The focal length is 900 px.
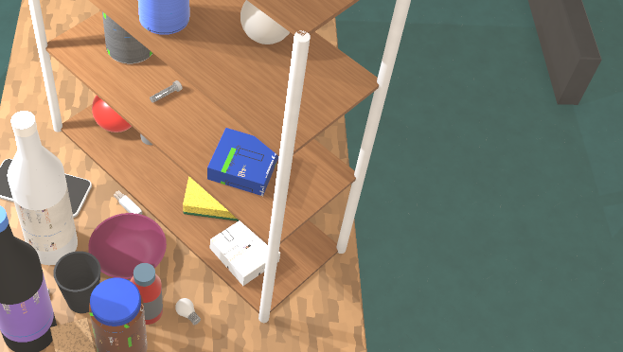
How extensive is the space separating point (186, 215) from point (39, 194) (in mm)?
279

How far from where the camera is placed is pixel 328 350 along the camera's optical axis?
1.319 metres

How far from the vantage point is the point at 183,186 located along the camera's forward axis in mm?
1453

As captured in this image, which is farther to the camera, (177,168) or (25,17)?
(25,17)

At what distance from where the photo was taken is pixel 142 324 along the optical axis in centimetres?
120.1

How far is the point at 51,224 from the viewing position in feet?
4.158

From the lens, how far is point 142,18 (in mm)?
1098

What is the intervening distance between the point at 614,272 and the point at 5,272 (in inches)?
68.02

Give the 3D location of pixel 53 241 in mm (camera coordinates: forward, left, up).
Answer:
(1302, 377, -96)

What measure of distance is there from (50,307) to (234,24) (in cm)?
46.7

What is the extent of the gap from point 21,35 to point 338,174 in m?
0.719

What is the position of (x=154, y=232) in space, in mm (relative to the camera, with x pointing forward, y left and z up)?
(1381, 242, -87)

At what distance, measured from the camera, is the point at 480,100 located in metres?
2.680

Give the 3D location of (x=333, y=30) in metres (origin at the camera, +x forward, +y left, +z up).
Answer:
(1.707, -0.042, 0.276)

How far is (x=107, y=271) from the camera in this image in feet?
4.389

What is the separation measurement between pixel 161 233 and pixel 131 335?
22.1cm

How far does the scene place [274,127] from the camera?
1044mm

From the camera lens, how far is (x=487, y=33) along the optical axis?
2.851 meters

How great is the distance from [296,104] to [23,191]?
468 millimetres
